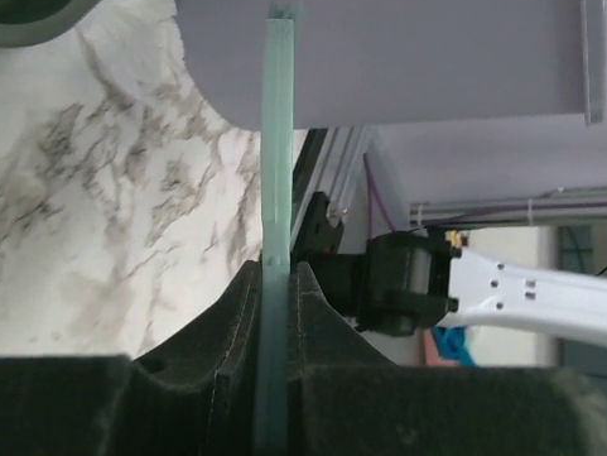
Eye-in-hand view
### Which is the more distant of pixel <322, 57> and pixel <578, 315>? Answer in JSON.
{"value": "pixel <578, 315>"}

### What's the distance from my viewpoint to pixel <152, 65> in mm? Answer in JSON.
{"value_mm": 339}

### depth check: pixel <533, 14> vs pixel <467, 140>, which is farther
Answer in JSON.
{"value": "pixel <467, 140>"}

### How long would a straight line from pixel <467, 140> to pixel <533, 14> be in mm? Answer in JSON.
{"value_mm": 450}

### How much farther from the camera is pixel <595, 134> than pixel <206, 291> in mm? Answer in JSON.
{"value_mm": 233}

